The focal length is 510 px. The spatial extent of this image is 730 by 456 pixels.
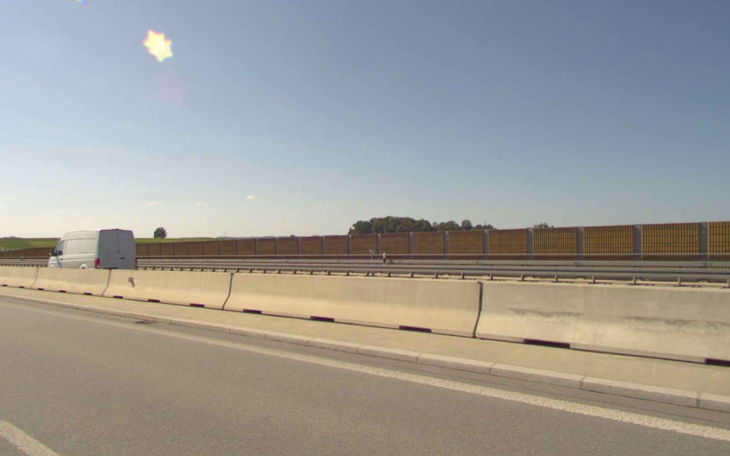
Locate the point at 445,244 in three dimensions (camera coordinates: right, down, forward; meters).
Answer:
(3.80, 0.79, 24.50)

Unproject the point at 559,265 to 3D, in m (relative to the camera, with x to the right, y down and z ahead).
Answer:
(7.62, 1.45, 20.51)

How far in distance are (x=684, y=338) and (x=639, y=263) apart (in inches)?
547

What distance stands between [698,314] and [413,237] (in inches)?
773

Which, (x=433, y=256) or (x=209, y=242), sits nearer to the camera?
(x=433, y=256)

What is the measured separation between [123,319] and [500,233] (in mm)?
16427

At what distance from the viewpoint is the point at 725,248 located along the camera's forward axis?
17934 millimetres

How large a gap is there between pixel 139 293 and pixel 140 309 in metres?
1.64

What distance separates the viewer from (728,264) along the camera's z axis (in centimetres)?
1690

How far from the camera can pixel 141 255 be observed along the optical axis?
19.9m

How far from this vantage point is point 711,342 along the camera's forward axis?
574 cm

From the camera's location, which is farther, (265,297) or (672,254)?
(672,254)

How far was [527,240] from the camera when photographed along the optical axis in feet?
72.5

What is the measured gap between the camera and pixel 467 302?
7643 millimetres

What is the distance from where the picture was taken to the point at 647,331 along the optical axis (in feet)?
20.2

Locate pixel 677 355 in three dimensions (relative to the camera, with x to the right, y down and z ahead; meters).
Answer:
(3.46, 1.39, 5.83)

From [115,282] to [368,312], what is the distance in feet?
31.1

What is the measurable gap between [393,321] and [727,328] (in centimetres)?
432

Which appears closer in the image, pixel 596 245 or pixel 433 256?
pixel 596 245

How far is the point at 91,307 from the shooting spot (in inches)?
510

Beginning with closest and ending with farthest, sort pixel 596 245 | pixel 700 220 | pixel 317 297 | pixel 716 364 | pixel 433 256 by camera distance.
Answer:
1. pixel 716 364
2. pixel 317 297
3. pixel 700 220
4. pixel 596 245
5. pixel 433 256

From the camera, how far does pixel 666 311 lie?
6115mm

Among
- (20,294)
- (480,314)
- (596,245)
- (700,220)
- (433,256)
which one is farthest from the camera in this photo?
(433,256)
